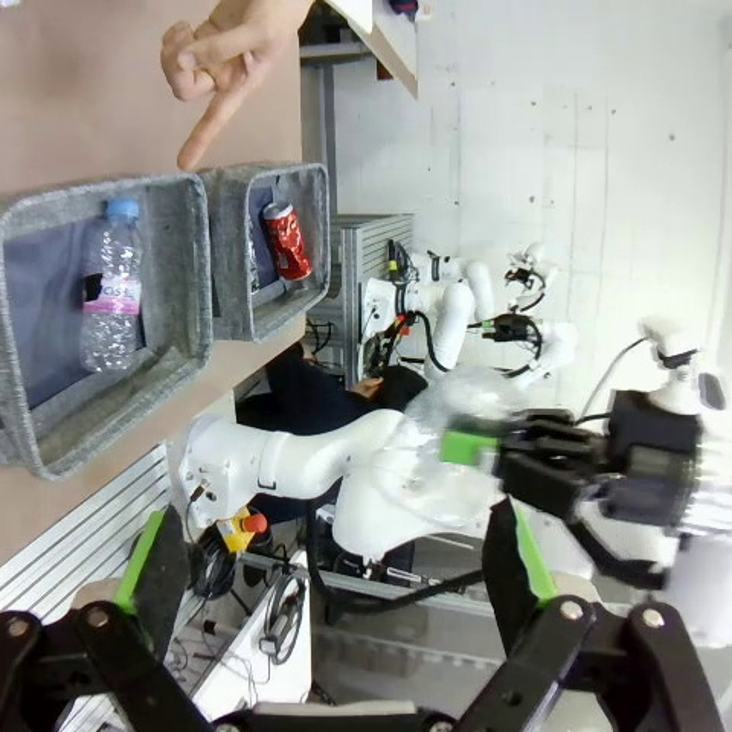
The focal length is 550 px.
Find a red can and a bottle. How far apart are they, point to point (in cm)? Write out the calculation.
Red can: at (293, 266), depth ≈ 88.9 cm
Bottle: at (113, 250), depth ≈ 50.6 cm
Difference in the image plane ≈ 17.6 cm
Depth difference = 88.9 - 50.6 = 38.3 cm
Distance = √(difference in the image plane² + depth difference²) = √(17.6² + 38.3²) = 42.2 cm
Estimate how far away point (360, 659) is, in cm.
292.2
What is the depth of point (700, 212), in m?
2.63
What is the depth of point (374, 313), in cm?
200.6
